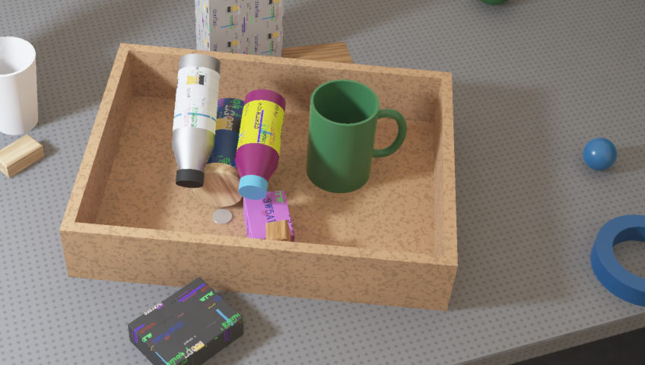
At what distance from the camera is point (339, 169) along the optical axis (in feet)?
3.778

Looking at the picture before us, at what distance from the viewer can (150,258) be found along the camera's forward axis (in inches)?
41.17

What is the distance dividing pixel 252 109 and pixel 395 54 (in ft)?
1.027

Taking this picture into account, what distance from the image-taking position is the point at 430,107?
1.256 m

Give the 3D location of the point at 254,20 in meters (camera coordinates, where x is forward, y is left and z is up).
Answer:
(1.267, 0.084, 0.200)

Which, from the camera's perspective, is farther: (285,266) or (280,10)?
(280,10)

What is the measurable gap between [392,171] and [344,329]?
0.773 ft

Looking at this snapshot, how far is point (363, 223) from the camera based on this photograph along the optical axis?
115.1 centimetres

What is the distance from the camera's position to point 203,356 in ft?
3.296

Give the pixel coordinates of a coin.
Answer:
(222,217)

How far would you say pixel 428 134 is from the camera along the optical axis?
1258 millimetres

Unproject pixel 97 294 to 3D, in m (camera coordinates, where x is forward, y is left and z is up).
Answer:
(1.064, 0.234, -0.117)

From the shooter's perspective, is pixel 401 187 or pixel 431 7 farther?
pixel 431 7

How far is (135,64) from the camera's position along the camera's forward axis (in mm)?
1237

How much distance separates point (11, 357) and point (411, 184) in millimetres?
483

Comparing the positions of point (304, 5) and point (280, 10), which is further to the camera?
point (304, 5)

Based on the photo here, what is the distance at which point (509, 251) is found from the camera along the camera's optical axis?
1139 millimetres

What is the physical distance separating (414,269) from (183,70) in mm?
334
